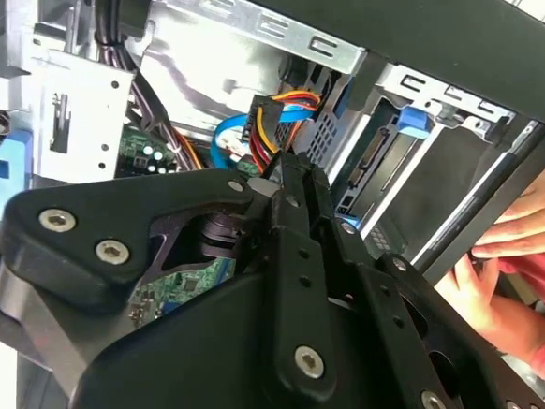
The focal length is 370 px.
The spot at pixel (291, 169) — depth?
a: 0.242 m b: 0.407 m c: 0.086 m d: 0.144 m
d
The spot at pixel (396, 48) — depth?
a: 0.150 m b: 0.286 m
a
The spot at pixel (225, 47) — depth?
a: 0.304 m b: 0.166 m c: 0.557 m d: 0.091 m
a
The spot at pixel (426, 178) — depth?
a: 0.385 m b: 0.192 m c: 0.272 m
c
